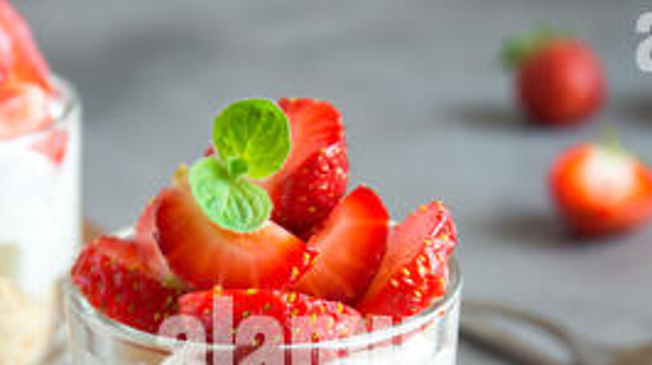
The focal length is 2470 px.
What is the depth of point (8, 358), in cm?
58.0
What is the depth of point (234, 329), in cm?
44.7
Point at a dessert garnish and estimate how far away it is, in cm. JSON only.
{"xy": [273, 236], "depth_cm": 46.0}
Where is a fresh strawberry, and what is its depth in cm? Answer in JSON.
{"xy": [283, 314], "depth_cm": 44.6}
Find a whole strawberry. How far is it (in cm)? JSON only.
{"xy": [555, 77], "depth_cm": 83.0}
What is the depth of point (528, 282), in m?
0.713
